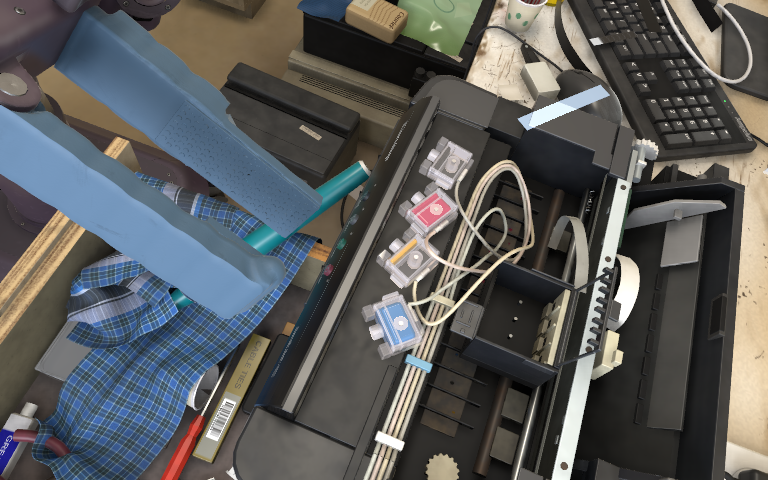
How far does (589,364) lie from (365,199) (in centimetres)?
23.8

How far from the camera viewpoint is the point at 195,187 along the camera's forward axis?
1.259 m

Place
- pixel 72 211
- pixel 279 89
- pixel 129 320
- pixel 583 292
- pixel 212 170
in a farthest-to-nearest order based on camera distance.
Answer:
pixel 279 89 > pixel 129 320 > pixel 583 292 > pixel 212 170 > pixel 72 211

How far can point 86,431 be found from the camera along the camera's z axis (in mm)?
567

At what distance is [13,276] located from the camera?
0.547 meters

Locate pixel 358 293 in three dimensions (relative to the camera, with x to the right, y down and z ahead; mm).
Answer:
(-22, 45, 476)

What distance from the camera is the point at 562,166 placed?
23.40 inches

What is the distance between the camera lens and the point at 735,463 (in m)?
0.505

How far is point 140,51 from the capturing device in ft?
0.907

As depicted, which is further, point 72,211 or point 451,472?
point 451,472

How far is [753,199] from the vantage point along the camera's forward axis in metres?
0.686

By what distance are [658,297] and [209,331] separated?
44.9cm

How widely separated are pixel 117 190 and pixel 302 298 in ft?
1.508

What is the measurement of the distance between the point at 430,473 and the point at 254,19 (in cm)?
164.6

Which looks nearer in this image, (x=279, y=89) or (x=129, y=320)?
(x=129, y=320)

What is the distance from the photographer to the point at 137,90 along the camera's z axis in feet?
0.940

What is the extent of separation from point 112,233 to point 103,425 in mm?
414

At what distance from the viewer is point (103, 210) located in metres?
0.238

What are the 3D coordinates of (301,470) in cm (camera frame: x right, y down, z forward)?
(-5.9, 16.6, 40.6)

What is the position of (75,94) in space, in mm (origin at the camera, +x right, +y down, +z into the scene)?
(-847, -400, 1548)

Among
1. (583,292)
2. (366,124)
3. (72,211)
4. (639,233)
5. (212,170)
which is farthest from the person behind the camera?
(366,124)

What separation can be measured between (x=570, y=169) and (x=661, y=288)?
0.157 metres

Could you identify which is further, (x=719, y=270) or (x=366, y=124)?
(x=366, y=124)
